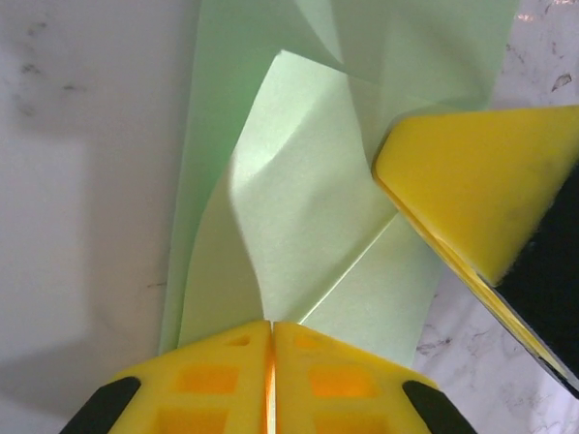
To bring the fingertips to the paper seen at (429, 46), the gripper must move 0.038 m right, 0.065 m up and 0.035 m forward.
